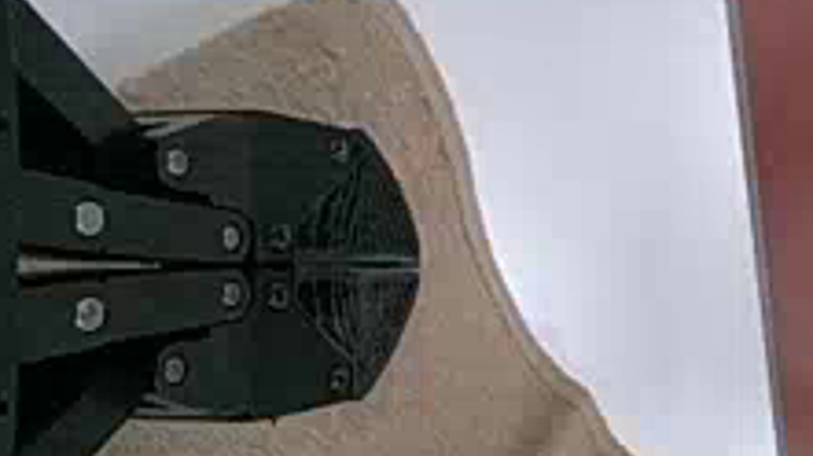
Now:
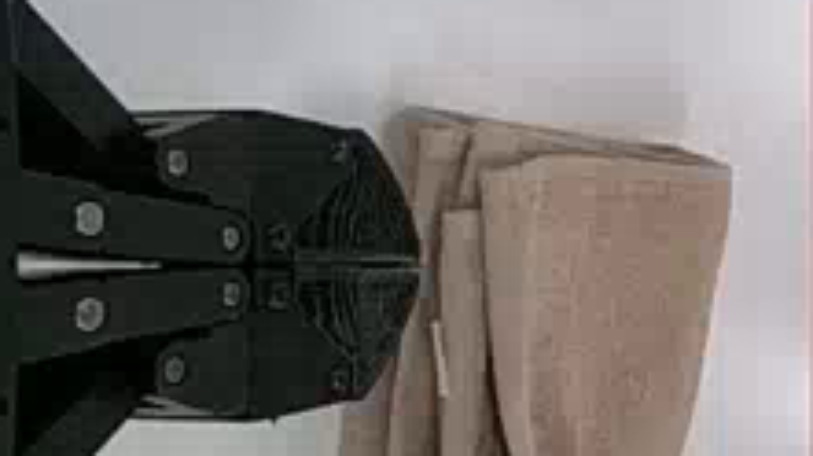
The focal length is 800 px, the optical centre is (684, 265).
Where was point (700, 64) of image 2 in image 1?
[581, 141]
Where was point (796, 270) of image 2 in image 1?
[747, 378]
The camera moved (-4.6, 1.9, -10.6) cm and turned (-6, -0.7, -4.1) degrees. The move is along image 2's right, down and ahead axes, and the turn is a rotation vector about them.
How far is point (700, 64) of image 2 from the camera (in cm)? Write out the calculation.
Same point in image 1: (581, 141)
Lens distortion: small
With the camera's turn undone = (581, 141) rotated by (6, 0.7, 4.1) degrees = (601, 47)
Parallax in x = 601 − 700 = -99 px
Pixels from centre = 601 − 684 = -83 px
Depth = (focal length × move right − pixels from centre × move ahead) / parallax = (800 × (-4.6) − (-83) × (-10.6)) / (-99) = (-3680 − 879.8) / (-99) = -4559.8 / (-99) = 46.1 cm
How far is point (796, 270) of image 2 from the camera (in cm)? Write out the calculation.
Same point in image 1: (747, 378)
Lens distortion: small
With the camera's turn undone = (747, 378) rotated by (6, 0.7, 4.1) degrees = (751, 298)
Parallax in x = 751 − 796 = -45 px
Pixels from centre = 751 − 684 = 67 px
Depth = (focal length × move right − pixels from centre × move ahead) / parallax = (800 × (-4.6) − 67 × (-10.6)) / (-45) = (-3680 − (-710.2)) / (-45) = -2969.8 / (-45) = 66.0 cm
